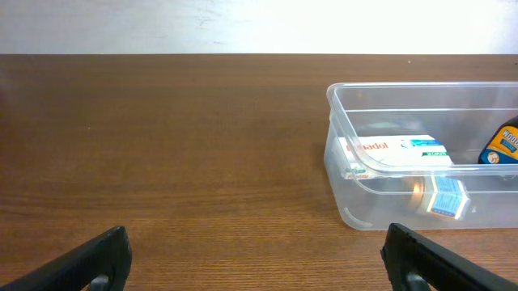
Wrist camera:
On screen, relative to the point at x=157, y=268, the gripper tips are higher.
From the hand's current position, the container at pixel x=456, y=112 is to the right.
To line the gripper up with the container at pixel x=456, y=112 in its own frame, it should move 23 centimeters to the right and 3 centimeters down.
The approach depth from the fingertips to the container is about 23 centimeters.
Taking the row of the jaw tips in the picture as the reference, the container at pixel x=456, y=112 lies above it.
